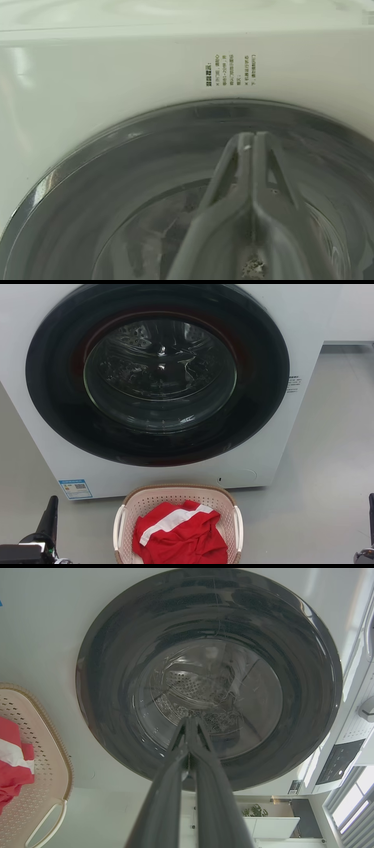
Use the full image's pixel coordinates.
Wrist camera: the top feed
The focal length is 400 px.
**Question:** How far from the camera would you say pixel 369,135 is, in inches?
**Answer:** Pixel 369,135 sits about 15.1 inches away.

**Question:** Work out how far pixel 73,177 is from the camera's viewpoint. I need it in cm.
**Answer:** It's about 39.9 centimetres away.

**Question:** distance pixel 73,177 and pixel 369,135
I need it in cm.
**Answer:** About 28.9 centimetres apart.

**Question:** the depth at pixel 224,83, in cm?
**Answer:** 37.9 centimetres.

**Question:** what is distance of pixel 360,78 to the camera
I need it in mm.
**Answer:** It's 368 millimetres away.

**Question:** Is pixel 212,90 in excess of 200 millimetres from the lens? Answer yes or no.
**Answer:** Yes.

